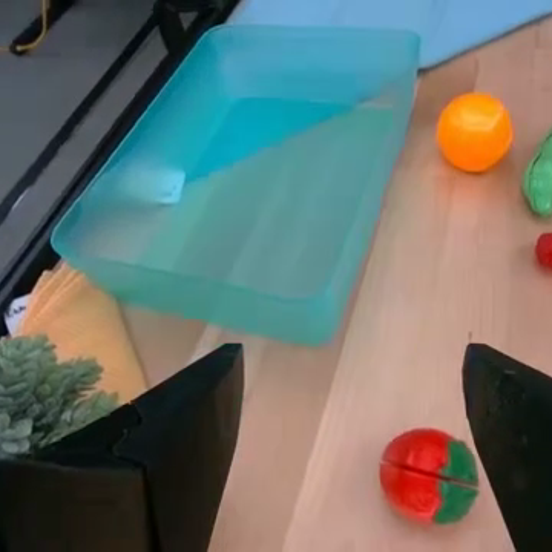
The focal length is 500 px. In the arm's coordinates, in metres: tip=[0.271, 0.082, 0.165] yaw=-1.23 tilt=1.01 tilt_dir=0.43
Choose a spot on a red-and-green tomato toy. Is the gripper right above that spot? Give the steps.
Red-and-green tomato toy: at (428, 474)
Spot straight below the gripper: (386, 533)
Gap right in the image ≈ 0.022 m
Gap up in the image ≈ 0.017 m
Image right, in the arm's axes = (cos(yaw), sin(yaw)) = (cos(-1.23), sin(-1.23)) = (0.334, -0.942)
Image up, in the arm's axes = (-sin(yaw), cos(yaw)) = (0.942, 0.334)
Move = gap right * image right + gap up * image up = 0.022 * (0.334, -0.942) + 0.017 * (0.942, 0.334) = (0.023, -0.015) m
New position = tip + move = (0.271, 0.082) + (0.023, -0.015) = (0.294, 0.067) m
Length of the move = sqrt(0.023^2 + (-0.015)^2) = 0.027 m
Lined up (within 0.02 m)? 0.027 >= 0.02, so no
